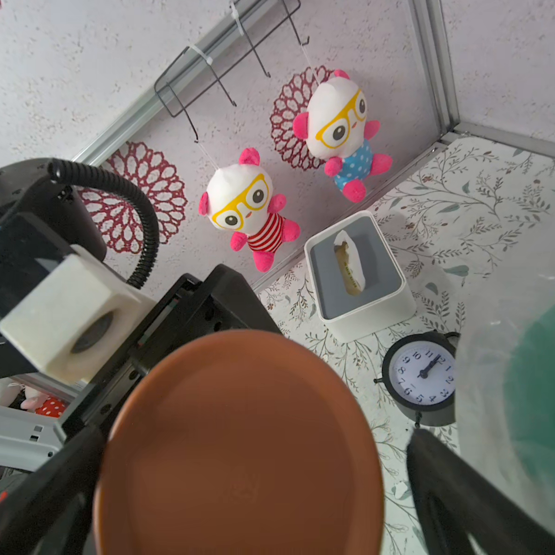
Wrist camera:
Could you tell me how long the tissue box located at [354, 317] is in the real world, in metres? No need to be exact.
Roughly 0.19 metres.
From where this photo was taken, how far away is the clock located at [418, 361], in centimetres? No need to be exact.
Roughly 36 centimetres.
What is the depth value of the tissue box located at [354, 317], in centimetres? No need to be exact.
Roughly 43 centimetres.
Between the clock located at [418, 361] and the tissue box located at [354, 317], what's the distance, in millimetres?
Roughly 93 millimetres.
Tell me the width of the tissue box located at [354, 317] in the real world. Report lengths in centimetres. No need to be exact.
Roughly 12 centimetres.
